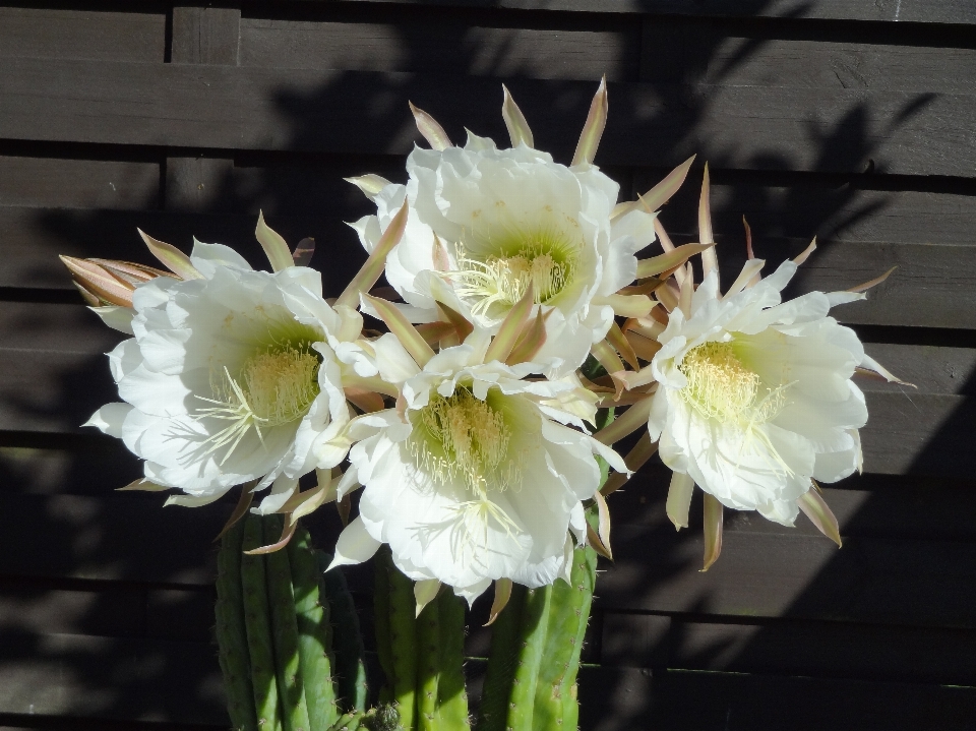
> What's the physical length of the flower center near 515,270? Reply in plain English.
The length of the flower center near 515,270 is about 8.8 centimeters.
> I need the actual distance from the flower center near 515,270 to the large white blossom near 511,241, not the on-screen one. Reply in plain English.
The straight-line distance between the flower center near 515,270 and the large white blossom near 511,241 is 2.4 centimeters.
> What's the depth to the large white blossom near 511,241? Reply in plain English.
The large white blossom near 511,241 has a depth from the camera of 65.1 centimeters.
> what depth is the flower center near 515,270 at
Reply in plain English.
The camera is separated from the flower center near 515,270 by 64.1 centimeters.
